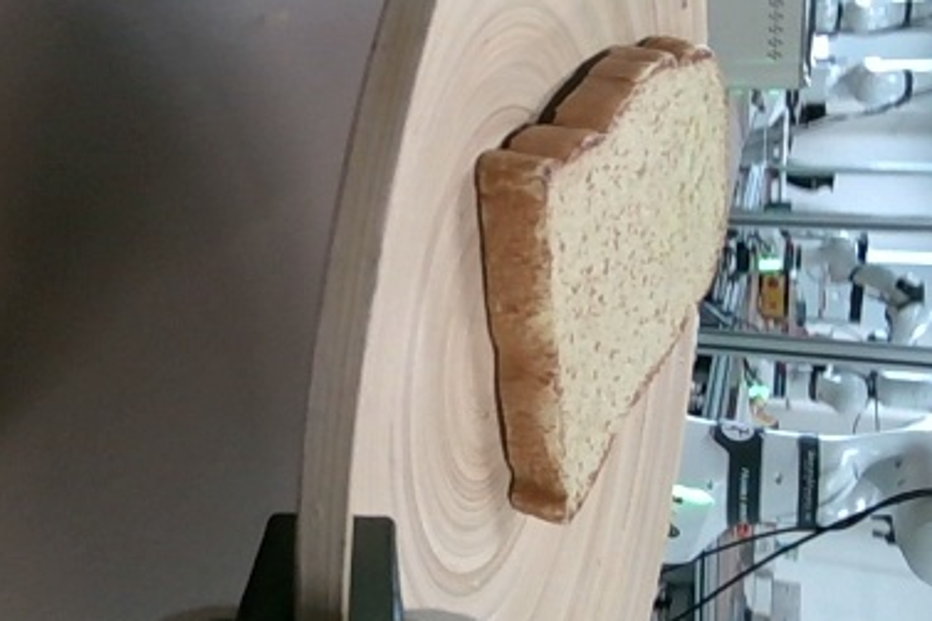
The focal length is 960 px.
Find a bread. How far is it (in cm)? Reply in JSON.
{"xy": [606, 199], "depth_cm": 26.6}
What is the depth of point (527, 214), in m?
0.234
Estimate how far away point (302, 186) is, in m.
0.373
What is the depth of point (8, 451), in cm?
23.8
